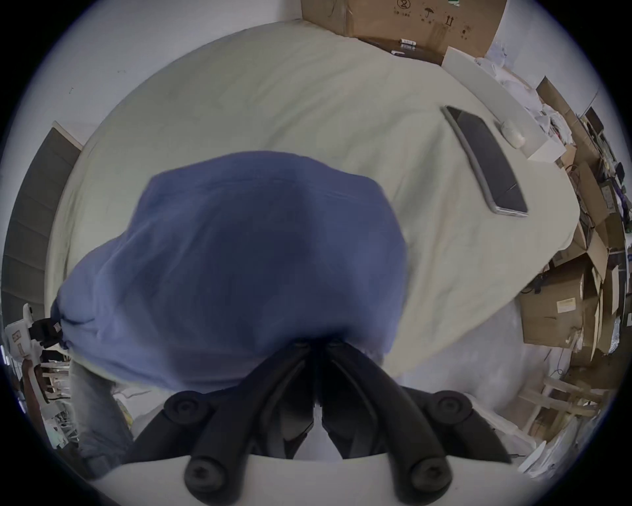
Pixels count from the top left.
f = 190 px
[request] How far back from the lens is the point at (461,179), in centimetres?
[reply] 13.1
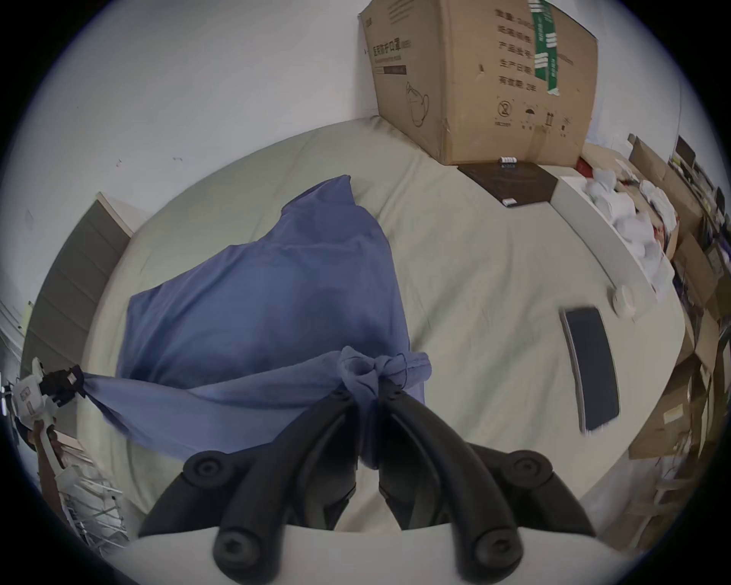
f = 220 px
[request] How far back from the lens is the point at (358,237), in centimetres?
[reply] 30.3
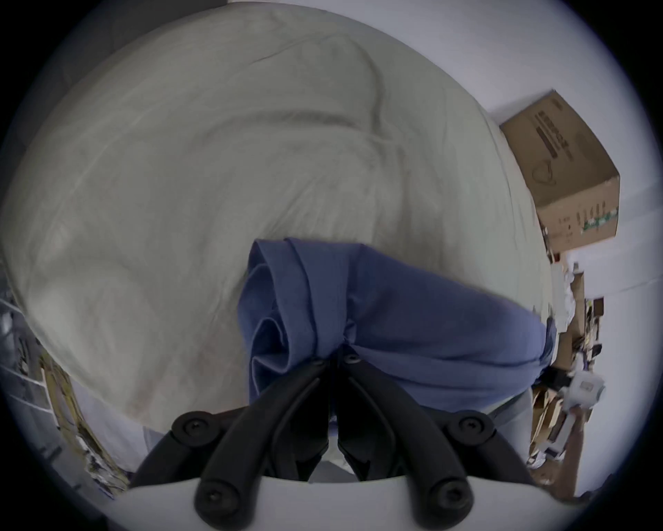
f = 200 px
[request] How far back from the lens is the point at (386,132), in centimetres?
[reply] 15.4
